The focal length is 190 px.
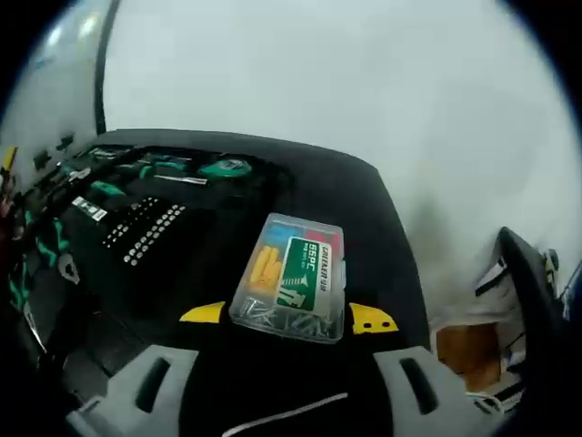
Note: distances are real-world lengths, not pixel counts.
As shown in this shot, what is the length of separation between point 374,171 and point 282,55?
0.38m

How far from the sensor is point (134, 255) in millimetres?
111

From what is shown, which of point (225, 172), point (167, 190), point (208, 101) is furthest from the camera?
point (208, 101)

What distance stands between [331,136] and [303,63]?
211 mm

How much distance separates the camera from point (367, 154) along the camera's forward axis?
0.47 metres

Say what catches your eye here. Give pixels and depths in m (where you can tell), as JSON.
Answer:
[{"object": "black bench", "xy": [350, 196], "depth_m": 0.262}, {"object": "green label", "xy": [293, 276]}]

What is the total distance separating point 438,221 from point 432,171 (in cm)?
19.6

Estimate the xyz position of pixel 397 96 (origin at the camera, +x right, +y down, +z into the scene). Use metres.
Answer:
(0.272, -0.301, 0.353)

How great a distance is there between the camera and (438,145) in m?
0.38

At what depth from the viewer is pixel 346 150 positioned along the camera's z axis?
482 millimetres

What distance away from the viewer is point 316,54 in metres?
0.34

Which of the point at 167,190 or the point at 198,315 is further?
the point at 167,190

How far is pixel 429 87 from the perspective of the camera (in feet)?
0.99

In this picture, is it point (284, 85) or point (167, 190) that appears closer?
point (167, 190)

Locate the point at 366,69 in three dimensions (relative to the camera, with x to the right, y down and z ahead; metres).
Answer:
(0.187, -0.358, 0.335)

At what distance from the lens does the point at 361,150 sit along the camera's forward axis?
18.50 inches

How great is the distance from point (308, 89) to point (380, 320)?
496 millimetres

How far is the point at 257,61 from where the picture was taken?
376 mm
